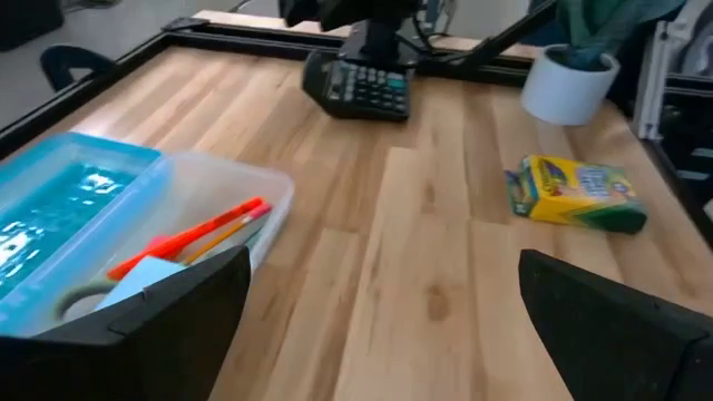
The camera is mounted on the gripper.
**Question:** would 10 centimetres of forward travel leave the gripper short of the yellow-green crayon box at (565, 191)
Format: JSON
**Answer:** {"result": true}

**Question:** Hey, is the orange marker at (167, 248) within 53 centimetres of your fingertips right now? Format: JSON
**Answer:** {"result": true}

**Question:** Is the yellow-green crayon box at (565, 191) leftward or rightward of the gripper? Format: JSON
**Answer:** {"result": "right"}

